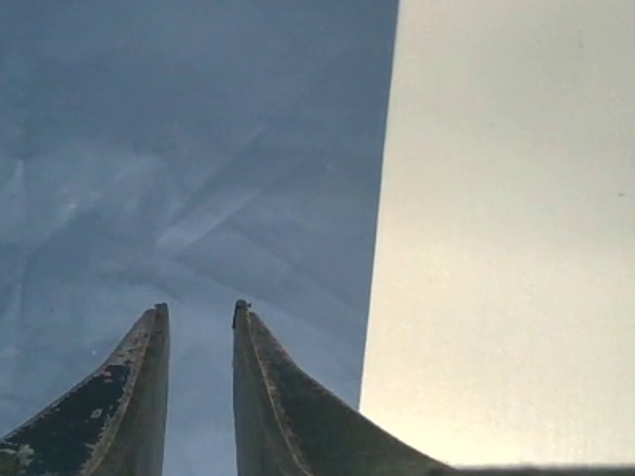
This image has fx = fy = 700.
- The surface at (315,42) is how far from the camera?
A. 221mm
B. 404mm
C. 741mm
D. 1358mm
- A
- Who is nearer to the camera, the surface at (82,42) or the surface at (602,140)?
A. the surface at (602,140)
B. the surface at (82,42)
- A
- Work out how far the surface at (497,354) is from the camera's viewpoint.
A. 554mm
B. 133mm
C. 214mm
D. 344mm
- C
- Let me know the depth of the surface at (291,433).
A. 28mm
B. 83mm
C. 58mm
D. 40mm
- B
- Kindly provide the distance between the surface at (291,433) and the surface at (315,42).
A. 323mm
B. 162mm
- B
